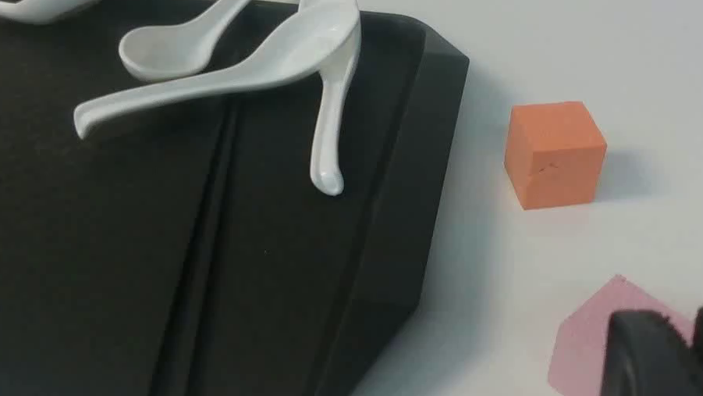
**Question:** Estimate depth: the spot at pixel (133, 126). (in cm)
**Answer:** 34.0 cm

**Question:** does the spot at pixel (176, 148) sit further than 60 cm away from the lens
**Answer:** No

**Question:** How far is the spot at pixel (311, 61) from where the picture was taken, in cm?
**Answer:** 35.1 cm

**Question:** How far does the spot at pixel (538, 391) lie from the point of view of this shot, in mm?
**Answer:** 242 mm

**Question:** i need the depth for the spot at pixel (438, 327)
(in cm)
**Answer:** 26.2 cm

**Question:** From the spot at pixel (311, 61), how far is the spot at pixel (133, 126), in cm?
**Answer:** 9.1 cm

